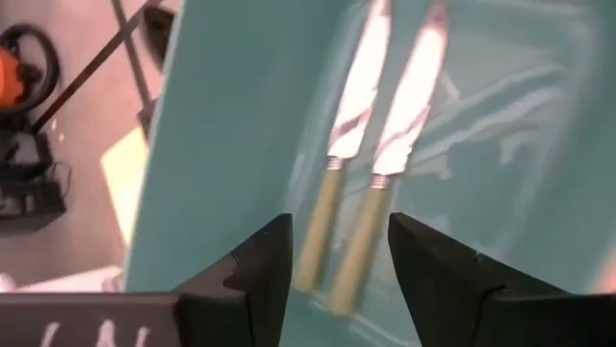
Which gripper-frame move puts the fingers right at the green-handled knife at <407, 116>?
right 5 cm, up 2 cm, forward 11 cm

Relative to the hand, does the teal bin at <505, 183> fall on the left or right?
right

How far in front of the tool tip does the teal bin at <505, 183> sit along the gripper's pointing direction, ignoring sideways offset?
7 cm

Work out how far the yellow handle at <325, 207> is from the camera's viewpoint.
23 cm

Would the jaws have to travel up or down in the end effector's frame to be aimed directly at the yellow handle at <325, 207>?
down

